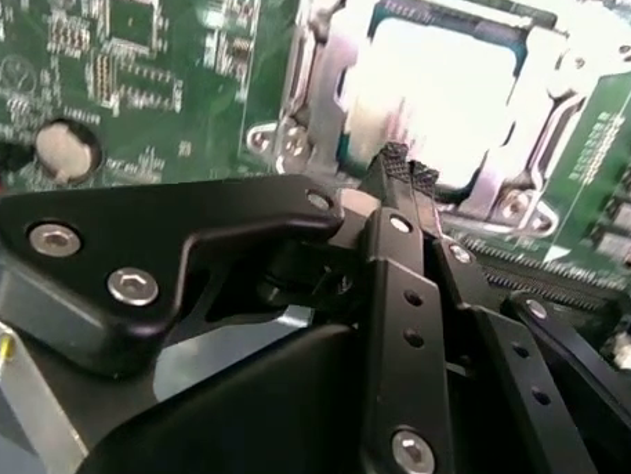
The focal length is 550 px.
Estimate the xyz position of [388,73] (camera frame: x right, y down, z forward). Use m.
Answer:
(0.020, -0.045, 0.149)

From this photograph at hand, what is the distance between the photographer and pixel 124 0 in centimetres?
16.4

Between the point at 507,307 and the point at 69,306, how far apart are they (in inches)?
3.33

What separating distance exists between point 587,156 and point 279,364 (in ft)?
0.405

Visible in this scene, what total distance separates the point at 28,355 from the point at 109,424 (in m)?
0.014

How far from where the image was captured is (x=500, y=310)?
0.379 feet

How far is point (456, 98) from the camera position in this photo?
0.488 feet

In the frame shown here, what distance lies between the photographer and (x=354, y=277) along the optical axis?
10.7cm

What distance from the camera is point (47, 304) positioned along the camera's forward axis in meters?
0.069

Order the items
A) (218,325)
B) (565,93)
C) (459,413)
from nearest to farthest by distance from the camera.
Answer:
(459,413) → (218,325) → (565,93)

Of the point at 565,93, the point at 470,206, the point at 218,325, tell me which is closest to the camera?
the point at 218,325

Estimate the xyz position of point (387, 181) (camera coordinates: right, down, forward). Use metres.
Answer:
(0.019, -0.015, 0.144)

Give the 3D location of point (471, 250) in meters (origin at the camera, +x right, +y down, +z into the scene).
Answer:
(0.052, 0.005, 0.181)

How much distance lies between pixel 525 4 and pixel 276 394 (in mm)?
119

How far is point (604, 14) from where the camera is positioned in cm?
13.4

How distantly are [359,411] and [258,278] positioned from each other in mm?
47

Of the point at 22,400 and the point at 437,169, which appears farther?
the point at 437,169

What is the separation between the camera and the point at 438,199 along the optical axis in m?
0.168

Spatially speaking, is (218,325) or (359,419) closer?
(359,419)

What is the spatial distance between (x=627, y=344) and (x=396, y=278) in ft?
0.388

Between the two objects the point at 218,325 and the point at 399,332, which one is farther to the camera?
the point at 218,325

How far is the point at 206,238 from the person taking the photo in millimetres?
89

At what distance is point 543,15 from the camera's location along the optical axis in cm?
13.7
